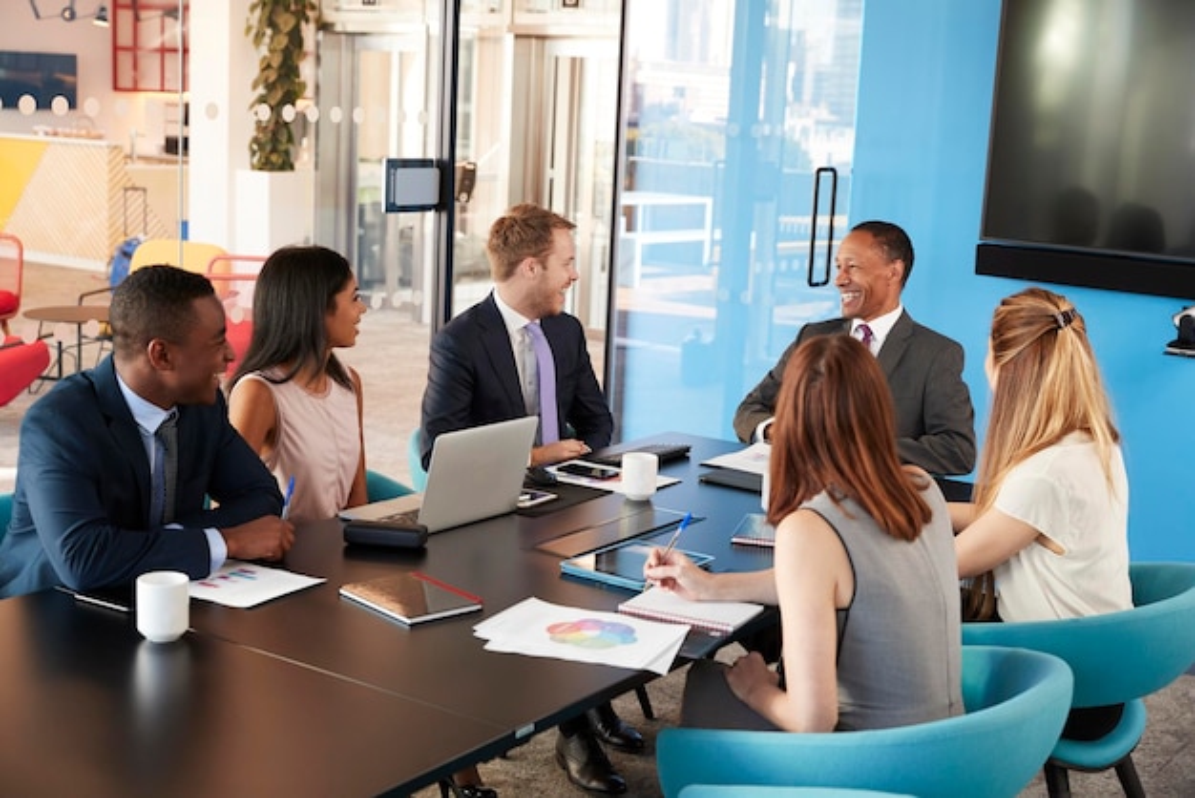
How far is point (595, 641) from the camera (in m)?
2.67
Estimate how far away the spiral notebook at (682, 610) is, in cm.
280.9
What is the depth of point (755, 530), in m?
3.41
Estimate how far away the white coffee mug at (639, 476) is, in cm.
371.9
